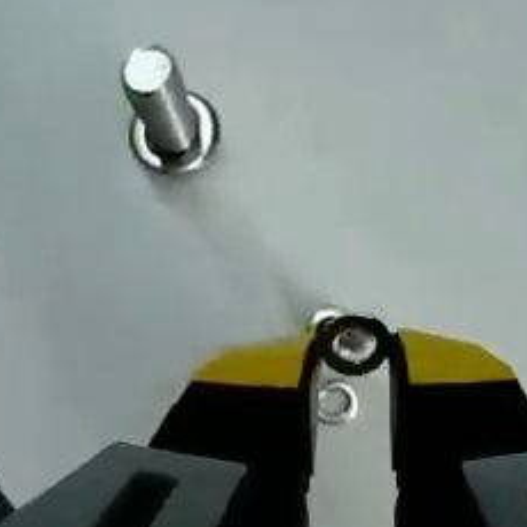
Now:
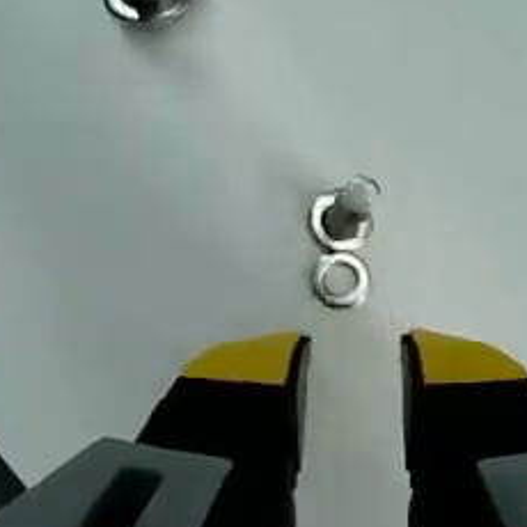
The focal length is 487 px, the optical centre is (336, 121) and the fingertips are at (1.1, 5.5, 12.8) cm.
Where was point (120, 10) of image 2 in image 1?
[145, 156]
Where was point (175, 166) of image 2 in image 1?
[195, 297]
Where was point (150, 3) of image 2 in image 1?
[174, 154]
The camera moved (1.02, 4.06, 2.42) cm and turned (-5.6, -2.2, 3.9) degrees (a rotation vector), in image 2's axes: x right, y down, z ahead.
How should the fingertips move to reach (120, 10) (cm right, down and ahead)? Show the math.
Same point in image 1: (145, 156)
Lens distortion: too large to triangulate
Depth by eye ≈ 15.9 cm
Right of the camera ≈ -7.7 cm
Down from the camera ≈ -4.0 cm
Offset = (right, down, depth) − fingertips = (-7.7, -4.0, 15.9) − (1.1, 5.5, 12.8) = (-8.8, -9.5, 3.1) cm
Is that point where the fingertips would close? no
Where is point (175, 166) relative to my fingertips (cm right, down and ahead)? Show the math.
Same point in image 1: (195, 297)
Lens distortion: too large to triangulate
Depth by eye ≈ 15.9 cm
Right of the camera ≈ -5.5 cm
Down from the camera ≈ 1.5 cm
Offset = (right, down, depth) − fingertips = (-5.5, 1.5, 15.9) − (1.1, 5.5, 12.8) = (-6.6, -4.0, 3.1) cm
Is that point where the fingertips would close? no
